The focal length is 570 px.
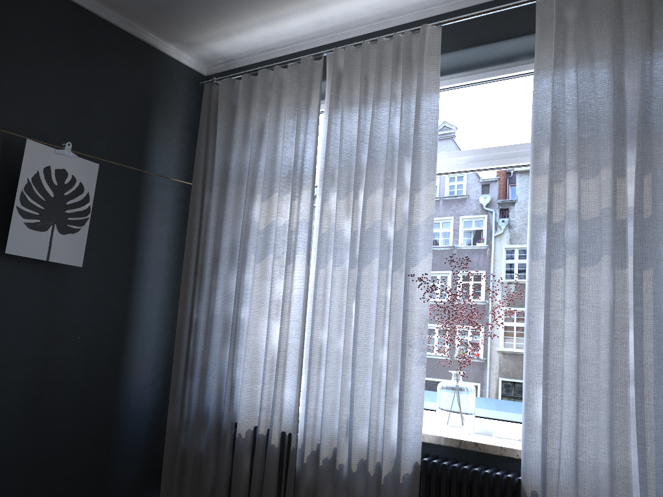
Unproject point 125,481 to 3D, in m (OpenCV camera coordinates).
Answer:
(-1.20, 1.31, 3.36)

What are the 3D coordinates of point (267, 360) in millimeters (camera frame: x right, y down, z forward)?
(-342, 548, 3051)

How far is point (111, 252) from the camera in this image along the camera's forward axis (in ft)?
10.8

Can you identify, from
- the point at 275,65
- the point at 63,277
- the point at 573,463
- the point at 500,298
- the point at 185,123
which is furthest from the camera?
the point at 185,123

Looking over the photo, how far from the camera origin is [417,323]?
2.60 m

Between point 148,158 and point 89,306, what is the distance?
3.19ft

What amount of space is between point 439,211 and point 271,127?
1060mm

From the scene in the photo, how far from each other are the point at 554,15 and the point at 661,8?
15.6 inches

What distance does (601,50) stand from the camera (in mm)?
2348

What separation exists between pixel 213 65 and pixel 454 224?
2.01 m

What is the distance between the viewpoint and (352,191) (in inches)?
115

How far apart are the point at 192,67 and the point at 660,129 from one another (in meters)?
2.83

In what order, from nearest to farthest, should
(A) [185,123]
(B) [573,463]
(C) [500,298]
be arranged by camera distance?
(B) [573,463] < (C) [500,298] < (A) [185,123]

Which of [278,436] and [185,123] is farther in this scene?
[185,123]

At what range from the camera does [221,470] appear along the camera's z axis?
310 centimetres

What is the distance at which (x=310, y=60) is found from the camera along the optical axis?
10.4 feet

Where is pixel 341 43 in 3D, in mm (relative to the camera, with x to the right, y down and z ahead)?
(58, -1243, 3324)

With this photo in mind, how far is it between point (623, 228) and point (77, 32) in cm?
290

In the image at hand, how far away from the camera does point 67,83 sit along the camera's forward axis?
309 cm

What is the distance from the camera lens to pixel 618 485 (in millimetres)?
2038

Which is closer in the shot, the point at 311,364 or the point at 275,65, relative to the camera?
the point at 311,364

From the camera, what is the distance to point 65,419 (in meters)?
3.05

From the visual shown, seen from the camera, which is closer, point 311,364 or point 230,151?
point 311,364
